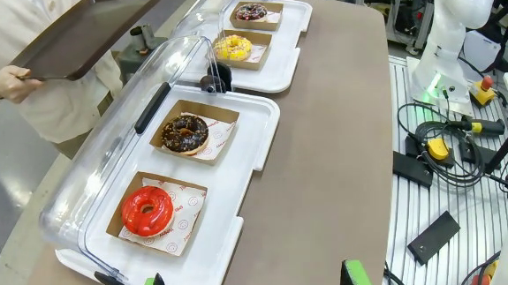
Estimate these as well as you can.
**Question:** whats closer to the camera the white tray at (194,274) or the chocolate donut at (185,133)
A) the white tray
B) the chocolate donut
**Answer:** A) the white tray

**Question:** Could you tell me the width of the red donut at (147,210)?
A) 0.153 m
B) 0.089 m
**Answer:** B) 0.089 m

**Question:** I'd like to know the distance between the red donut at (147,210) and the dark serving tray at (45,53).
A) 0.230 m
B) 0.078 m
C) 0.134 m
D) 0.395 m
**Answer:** D) 0.395 m

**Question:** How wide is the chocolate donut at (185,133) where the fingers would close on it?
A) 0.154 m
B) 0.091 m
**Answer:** B) 0.091 m

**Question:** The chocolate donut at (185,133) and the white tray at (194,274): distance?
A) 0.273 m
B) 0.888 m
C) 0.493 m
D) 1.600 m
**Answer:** A) 0.273 m

